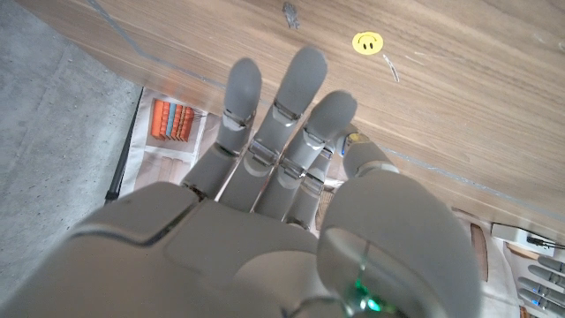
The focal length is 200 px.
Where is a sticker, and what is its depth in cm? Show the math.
Location: (367, 42)
Endpoints: (368, 32), (368, 54)
Apparent span = 54 - 32 = 22 px
Real span ~ 1.8 cm
Distance = focal length * real span / apparent span = 200 * 1.8 / 22 = 16.4 cm
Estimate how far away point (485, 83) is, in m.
0.164
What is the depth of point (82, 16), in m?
0.301
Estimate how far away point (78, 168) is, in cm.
54.0
